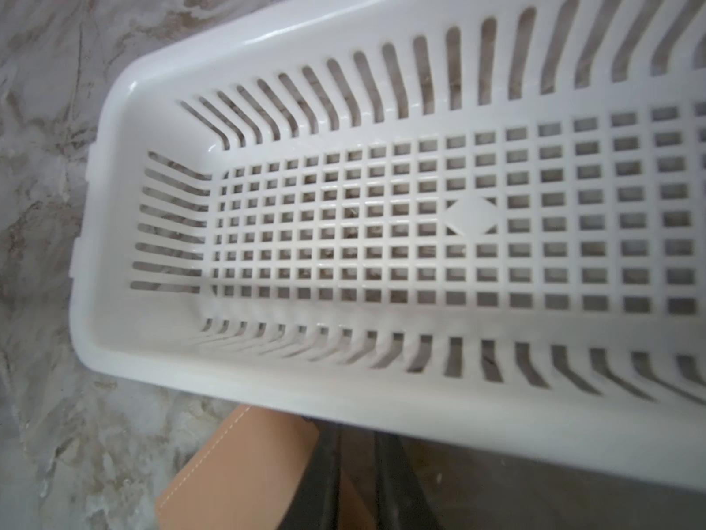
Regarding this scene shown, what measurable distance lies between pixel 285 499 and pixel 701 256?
13.9 centimetres

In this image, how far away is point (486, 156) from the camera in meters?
0.102

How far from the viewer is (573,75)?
9.3cm

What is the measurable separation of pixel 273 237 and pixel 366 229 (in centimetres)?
4.1

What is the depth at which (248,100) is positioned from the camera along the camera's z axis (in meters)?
0.122

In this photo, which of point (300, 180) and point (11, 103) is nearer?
point (300, 180)

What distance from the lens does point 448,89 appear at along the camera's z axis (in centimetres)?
10.3

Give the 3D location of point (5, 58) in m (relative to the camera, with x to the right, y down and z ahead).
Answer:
(-0.286, -0.158, 0.249)

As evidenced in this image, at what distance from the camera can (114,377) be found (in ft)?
0.509

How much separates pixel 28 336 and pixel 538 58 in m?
0.294

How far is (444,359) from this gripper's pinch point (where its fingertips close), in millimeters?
35

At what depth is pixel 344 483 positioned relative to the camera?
4.09 inches

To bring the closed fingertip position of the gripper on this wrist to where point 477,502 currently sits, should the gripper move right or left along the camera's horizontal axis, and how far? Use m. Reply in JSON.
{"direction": "right", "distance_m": 0.036}

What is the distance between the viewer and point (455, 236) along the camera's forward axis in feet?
0.328

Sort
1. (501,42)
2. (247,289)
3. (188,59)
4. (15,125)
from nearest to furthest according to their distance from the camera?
(501,42) → (188,59) → (247,289) → (15,125)

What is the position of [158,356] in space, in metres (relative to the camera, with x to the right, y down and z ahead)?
(-0.061, 0.026, 0.094)

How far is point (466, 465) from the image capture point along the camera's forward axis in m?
0.093

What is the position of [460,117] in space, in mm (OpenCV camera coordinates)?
(38, -49, 105)

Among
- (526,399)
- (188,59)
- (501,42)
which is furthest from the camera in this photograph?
(188,59)

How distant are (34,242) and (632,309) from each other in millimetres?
312

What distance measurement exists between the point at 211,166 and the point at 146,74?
0.132ft

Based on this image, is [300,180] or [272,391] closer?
[272,391]

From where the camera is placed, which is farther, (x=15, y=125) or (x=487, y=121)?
(x=15, y=125)

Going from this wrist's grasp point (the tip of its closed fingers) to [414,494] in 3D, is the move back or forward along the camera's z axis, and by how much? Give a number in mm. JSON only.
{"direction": "back", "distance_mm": 29}

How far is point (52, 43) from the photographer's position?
224mm

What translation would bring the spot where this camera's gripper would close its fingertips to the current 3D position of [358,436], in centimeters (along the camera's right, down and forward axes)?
(-0.1, 0.7, 1.1)

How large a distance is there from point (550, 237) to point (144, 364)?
0.131 m
